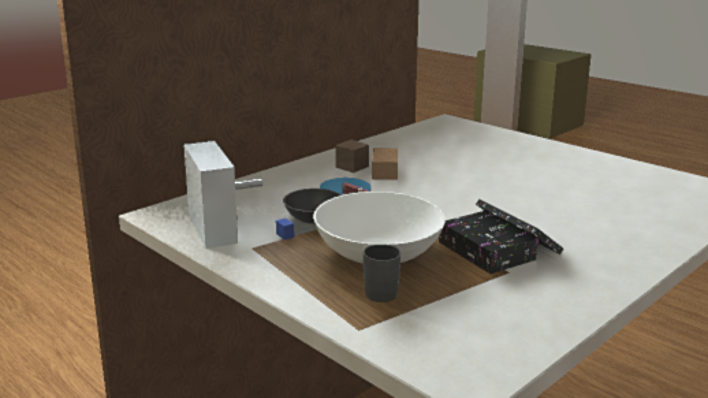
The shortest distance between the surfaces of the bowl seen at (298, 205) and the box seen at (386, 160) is 0.161 m.
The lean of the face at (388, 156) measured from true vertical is 88 degrees.
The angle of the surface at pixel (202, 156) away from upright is 89 degrees.
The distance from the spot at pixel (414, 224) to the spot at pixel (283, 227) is 0.207 m.
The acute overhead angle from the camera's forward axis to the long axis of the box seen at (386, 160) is 3 degrees.
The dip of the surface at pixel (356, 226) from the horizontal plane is 39 degrees.
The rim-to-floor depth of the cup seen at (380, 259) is 0.061 m.
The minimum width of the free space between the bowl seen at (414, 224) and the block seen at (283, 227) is 0.052 m.
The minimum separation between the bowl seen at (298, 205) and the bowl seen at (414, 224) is 0.022 m.
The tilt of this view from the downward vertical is 68 degrees.
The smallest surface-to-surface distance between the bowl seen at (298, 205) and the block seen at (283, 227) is 0.020 m.
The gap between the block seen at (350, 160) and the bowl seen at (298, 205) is 0.179 m.
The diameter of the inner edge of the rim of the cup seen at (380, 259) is 0.047 m.
